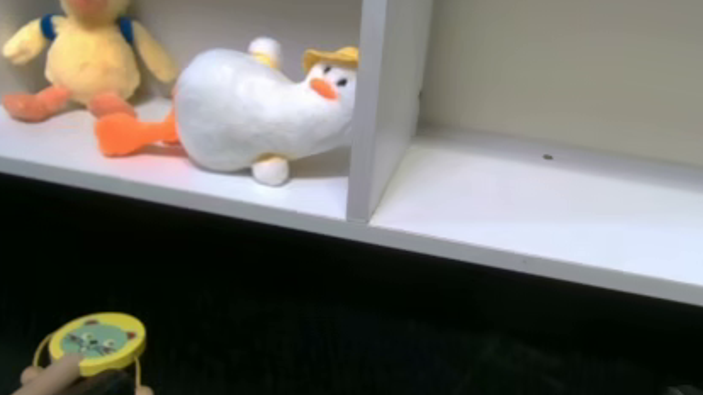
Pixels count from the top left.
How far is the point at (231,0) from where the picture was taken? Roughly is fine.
approximately 48cm

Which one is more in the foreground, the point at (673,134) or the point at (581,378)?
the point at (581,378)

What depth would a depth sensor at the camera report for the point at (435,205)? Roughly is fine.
approximately 35cm

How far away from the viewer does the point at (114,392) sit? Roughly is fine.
approximately 9cm

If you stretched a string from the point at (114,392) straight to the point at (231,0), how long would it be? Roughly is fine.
approximately 44cm

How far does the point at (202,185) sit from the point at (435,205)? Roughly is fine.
approximately 14cm

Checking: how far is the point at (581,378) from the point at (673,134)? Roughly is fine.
approximately 24cm

